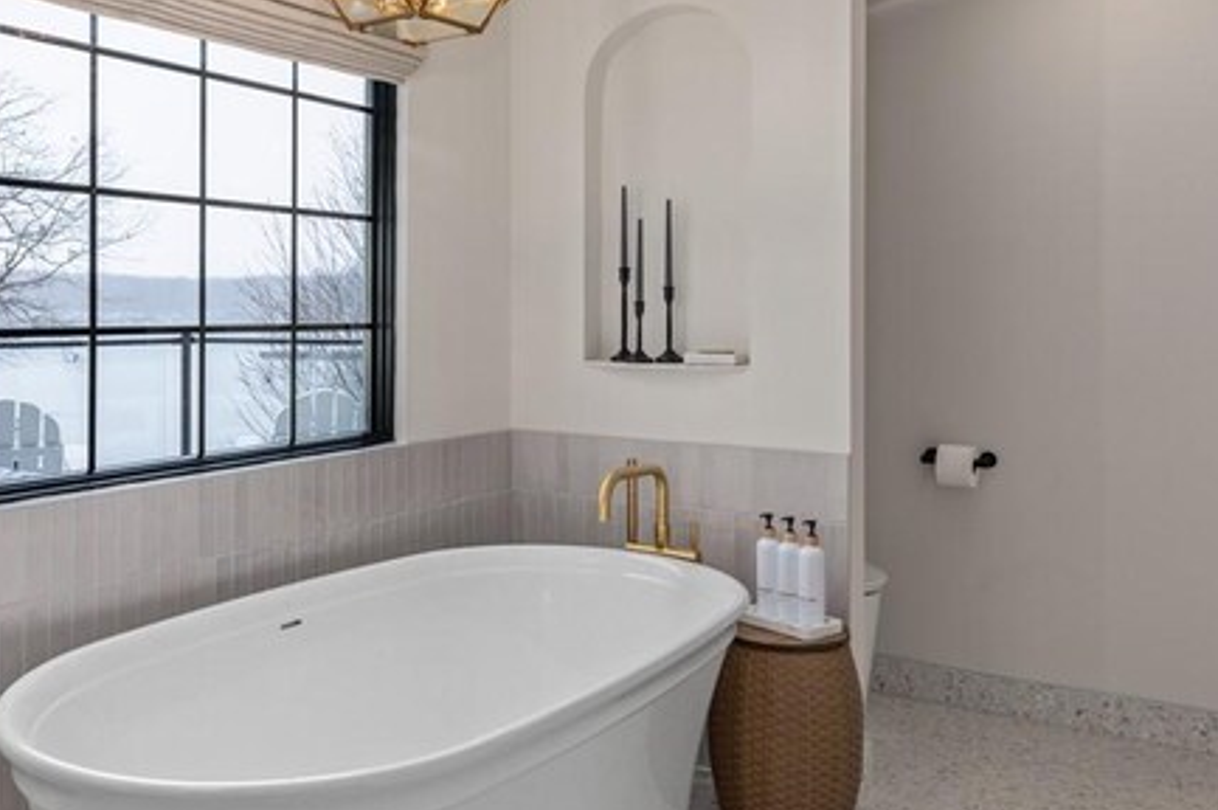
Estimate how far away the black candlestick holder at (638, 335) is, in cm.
330.6
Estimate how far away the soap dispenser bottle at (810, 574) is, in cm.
267.2
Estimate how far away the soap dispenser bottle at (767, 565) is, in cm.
274.4
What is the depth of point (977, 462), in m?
3.490
